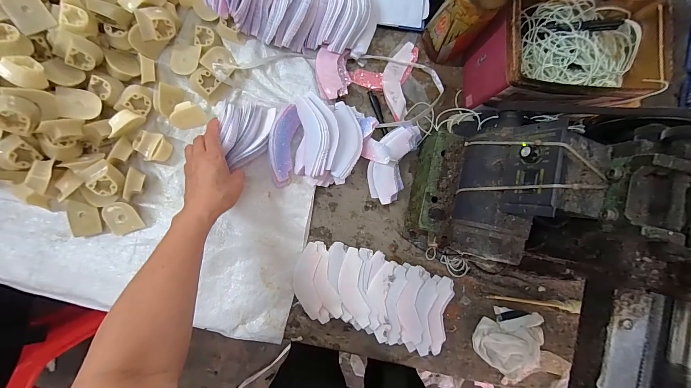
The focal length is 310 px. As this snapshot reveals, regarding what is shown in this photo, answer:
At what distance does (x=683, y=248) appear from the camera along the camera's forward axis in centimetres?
29.2

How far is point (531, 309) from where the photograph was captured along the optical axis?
0.543 metres

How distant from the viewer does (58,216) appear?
45.5 centimetres

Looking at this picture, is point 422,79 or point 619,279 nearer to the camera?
point 619,279

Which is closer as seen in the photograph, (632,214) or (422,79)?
(632,214)

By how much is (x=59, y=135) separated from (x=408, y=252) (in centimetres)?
51.1

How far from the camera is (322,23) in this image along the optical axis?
47.9cm

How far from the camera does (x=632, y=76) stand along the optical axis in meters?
0.476

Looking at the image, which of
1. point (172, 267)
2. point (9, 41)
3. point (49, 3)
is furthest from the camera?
point (49, 3)

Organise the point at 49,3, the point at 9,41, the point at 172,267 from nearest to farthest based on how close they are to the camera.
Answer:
the point at 172,267
the point at 9,41
the point at 49,3

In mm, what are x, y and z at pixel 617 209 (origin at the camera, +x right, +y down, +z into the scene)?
(284, 16, 324)

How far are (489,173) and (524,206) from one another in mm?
60

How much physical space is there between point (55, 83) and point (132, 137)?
0.105 m

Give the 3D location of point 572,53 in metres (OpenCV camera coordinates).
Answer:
(0.321, -0.199, 0.438)

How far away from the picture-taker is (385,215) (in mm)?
512

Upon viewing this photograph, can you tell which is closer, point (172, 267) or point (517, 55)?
point (172, 267)

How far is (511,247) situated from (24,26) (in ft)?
2.200

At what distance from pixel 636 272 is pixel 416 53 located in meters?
0.418

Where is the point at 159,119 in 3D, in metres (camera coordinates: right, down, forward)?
(-0.284, -0.114, 0.474)

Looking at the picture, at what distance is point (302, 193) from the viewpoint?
494mm

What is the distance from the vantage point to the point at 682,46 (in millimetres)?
1489

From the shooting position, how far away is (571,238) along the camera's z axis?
0.385 metres

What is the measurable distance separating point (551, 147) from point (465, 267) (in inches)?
10.55
